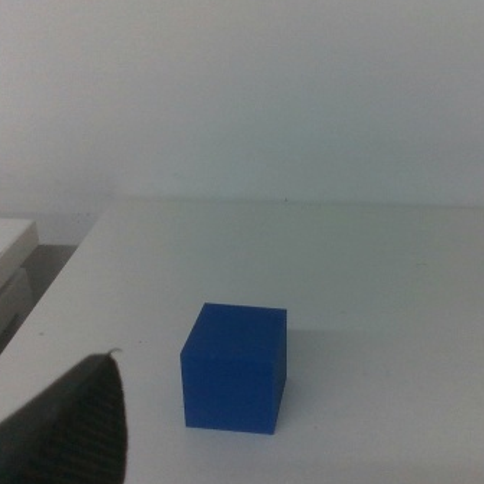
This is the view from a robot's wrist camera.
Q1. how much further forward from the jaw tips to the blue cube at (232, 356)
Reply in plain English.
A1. The fingertips would draw level with the blue cube at (232, 356) after a forward move of 7.6 inches.

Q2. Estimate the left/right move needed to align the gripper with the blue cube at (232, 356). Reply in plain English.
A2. The left/right displacement of the blue cube at (232, 356) relative to the tool tip is 1.6 inches left.

